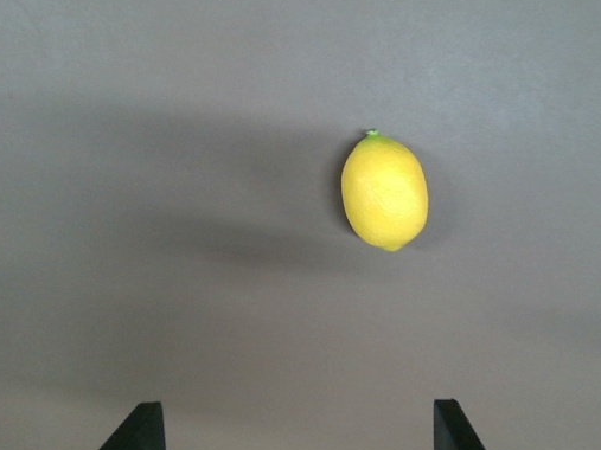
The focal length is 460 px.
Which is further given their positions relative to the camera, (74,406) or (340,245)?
(74,406)

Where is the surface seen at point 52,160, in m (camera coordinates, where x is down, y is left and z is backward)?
(-0.057, 0.220, -0.423)

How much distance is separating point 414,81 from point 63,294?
379mm

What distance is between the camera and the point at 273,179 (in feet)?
1.317

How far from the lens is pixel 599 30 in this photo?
1.119ft

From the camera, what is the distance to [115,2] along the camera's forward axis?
384 millimetres

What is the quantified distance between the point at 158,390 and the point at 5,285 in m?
0.179

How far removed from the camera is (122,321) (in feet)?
1.484

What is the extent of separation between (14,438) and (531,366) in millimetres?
538

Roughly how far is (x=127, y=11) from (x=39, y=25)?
7.7 cm

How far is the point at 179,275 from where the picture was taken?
1.421 feet

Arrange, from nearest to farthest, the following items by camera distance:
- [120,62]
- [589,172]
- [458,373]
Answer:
[589,172], [120,62], [458,373]

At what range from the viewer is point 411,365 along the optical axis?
0.425 m

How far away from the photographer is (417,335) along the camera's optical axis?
417mm

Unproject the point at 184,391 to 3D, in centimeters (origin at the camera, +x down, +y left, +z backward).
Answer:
(16.8, 11.6, -46.2)

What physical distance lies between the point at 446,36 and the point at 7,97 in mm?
374

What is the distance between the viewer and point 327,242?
1.339ft

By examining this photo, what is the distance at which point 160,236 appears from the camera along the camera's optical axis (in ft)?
1.400

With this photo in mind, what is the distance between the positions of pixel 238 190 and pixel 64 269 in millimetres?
189

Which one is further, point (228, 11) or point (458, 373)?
point (458, 373)

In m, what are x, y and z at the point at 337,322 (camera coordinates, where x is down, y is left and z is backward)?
(0.091, -0.034, -0.425)

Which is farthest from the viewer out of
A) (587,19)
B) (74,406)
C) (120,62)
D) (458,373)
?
(74,406)

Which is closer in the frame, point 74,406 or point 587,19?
point 587,19
